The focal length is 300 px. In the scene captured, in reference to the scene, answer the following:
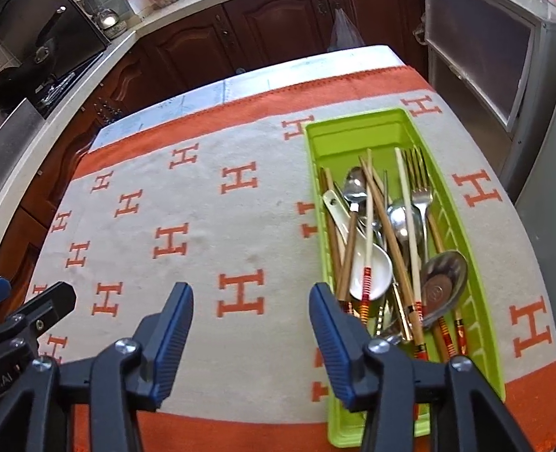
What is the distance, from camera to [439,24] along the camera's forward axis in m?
0.718

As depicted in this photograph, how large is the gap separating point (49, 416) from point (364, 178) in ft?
0.975

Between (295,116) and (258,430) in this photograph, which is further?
(295,116)

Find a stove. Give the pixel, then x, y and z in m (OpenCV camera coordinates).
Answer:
(57, 84), at (-0.731, -0.473, 0.697)

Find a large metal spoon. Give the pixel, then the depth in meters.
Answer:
[444,271], 0.204 meters

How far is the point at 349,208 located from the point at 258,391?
186mm

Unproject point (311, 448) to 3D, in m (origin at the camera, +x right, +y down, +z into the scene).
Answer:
(0.030, 0.171, 0.178)

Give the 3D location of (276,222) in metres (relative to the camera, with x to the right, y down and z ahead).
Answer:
(-0.002, -0.004, 0.306)

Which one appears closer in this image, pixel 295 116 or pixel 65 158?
pixel 295 116

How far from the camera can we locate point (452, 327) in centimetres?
19.9

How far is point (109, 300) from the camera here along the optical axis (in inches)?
11.97

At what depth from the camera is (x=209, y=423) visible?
206 millimetres

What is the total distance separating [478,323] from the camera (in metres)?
0.171

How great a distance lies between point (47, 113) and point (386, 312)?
0.849 metres

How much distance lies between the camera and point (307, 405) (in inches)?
7.89

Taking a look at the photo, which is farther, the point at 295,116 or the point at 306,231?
the point at 295,116

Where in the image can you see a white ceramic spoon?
(377, 271)

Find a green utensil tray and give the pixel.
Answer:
[362, 138]

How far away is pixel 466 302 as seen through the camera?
19.1 cm

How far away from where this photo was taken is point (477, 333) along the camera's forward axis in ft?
0.555

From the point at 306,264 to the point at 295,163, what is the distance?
0.438ft
